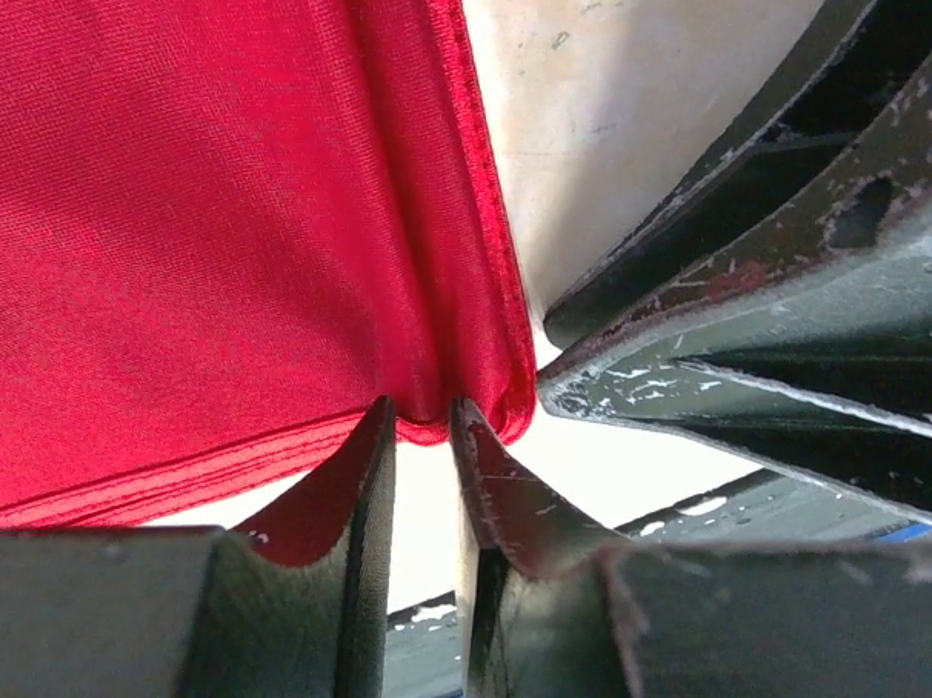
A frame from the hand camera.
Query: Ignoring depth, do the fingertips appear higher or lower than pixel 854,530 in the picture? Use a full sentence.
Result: The fingertips are higher in the picture.
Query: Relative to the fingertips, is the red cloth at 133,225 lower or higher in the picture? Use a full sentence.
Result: The red cloth at 133,225 is higher in the picture.
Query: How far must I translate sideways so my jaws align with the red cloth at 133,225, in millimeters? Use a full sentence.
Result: To line the gripper up with the red cloth at 133,225, it needs to move 53 millimeters left.
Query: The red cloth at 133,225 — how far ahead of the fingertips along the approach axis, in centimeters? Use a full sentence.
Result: The approach-axis offset between the TCP and the red cloth at 133,225 is 1 centimeter.
